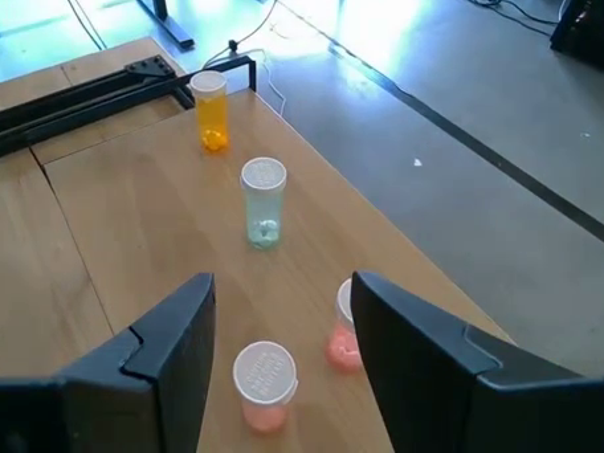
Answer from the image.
So how far away from us is the salmon located at <264, 379> in this picture? In cm, please.
Answer:
~17.5 cm
need the TCP aimed at the salmon located at <264, 379>, camera frame up or down?
Answer:
Down
In which direction and by how much should the end effector translate sideways to align with the salmon located at <264, 379>? In cm, please.
Answer:
0.5 cm to the left
